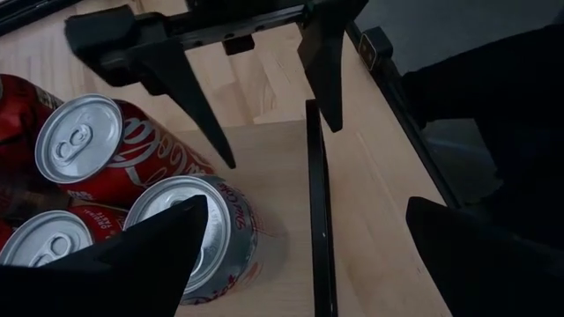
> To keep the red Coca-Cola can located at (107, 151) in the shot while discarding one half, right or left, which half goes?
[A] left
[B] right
[B] right
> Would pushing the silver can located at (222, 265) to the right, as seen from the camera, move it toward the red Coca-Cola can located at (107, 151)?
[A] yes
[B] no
[B] no
